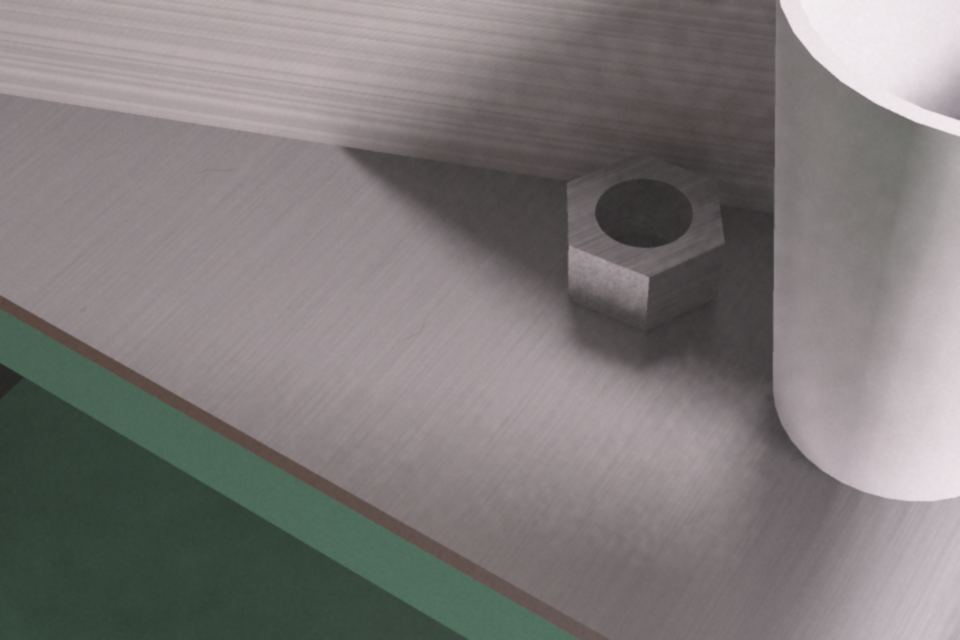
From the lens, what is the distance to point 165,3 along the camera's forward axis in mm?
327

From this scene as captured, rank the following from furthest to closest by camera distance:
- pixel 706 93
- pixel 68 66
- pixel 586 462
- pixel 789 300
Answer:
pixel 68 66, pixel 706 93, pixel 586 462, pixel 789 300

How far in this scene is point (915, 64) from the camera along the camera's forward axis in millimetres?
263

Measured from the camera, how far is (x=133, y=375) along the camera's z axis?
0.304 meters

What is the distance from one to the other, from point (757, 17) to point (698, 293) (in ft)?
0.191

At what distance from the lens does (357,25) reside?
1.041 ft

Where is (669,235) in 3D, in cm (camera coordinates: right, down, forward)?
(4.2, -1.9, 32.1)

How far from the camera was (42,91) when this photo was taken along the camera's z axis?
36.0 cm

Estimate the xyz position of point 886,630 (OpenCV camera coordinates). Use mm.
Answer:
(72, 55, 258)

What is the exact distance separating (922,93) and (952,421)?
6.2 cm

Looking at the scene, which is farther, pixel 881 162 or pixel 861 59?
pixel 861 59

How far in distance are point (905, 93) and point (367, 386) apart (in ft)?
0.395

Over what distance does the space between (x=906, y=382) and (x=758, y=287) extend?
0.234 feet

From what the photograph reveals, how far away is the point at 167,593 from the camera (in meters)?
1.002

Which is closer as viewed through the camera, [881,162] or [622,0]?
[881,162]

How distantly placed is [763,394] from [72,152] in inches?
6.88

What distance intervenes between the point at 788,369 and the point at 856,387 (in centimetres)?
2.0

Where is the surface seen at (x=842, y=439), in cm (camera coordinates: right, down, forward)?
(6.7, 2.2, 26.7)

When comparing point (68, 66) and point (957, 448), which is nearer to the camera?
point (957, 448)

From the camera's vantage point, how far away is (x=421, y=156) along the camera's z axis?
343mm

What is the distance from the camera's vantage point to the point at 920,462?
0.263 meters

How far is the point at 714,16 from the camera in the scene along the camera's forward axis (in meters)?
0.291

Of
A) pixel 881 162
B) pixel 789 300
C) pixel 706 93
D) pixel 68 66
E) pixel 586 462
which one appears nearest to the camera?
pixel 881 162
